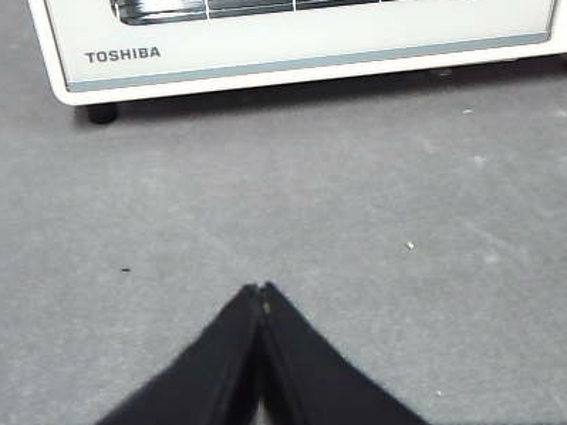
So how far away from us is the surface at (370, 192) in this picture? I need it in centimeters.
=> 33.7 centimeters
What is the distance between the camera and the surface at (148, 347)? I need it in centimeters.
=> 26.4 centimeters
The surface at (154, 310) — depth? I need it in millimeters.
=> 279 millimeters
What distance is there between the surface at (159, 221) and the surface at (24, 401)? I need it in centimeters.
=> 11.0 centimeters
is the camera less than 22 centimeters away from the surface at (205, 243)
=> no
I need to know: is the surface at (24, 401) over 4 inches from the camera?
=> yes
